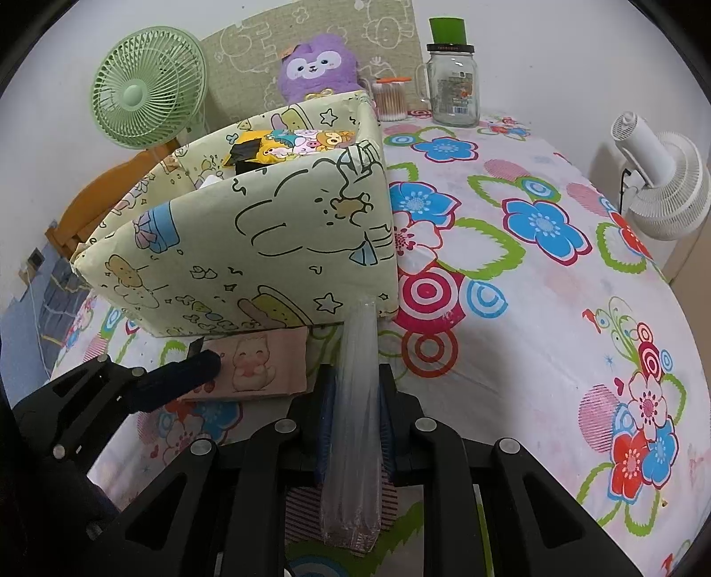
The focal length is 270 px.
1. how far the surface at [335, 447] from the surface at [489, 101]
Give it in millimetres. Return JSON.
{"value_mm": 609}
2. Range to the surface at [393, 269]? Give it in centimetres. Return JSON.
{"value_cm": 11.8}
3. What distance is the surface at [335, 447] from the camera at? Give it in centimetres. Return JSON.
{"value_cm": 8.7}
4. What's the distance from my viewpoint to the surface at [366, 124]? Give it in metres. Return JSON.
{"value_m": 0.094}
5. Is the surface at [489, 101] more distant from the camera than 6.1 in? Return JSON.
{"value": true}
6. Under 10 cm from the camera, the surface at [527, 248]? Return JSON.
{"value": false}
